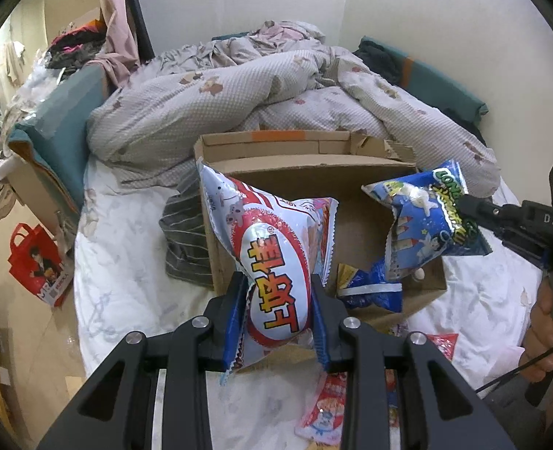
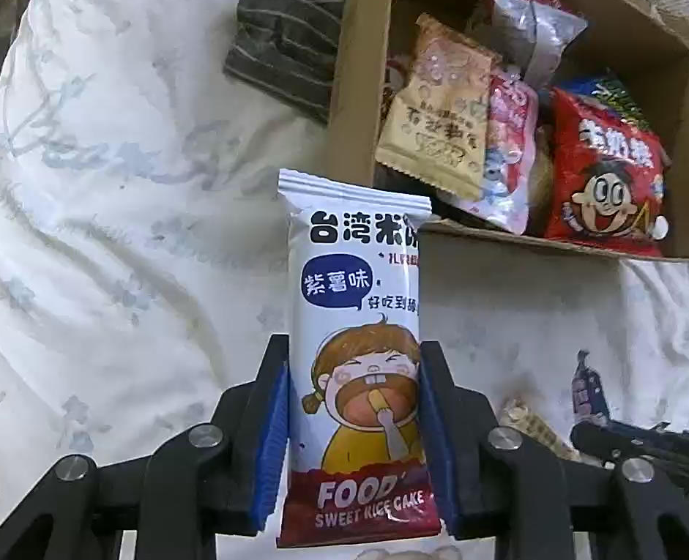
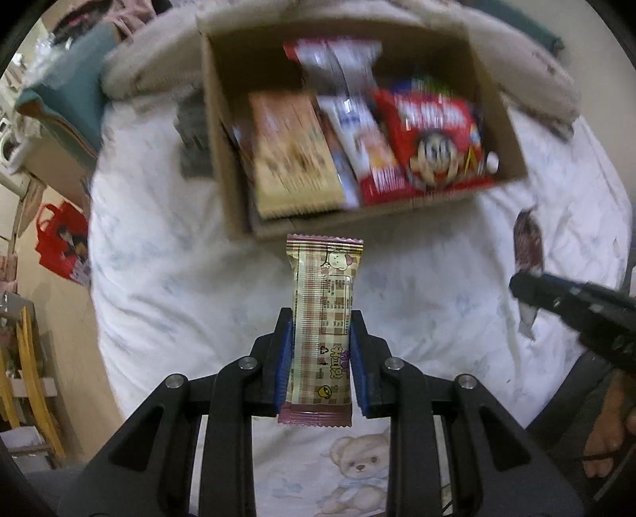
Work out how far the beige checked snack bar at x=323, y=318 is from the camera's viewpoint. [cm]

10.8

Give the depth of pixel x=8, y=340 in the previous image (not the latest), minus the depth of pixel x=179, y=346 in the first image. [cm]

14.3

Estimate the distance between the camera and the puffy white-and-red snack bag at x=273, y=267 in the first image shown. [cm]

9.1

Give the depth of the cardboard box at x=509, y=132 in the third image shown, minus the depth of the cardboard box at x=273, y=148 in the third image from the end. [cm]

-20.6

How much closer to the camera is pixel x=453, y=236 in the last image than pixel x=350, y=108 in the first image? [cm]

25.0

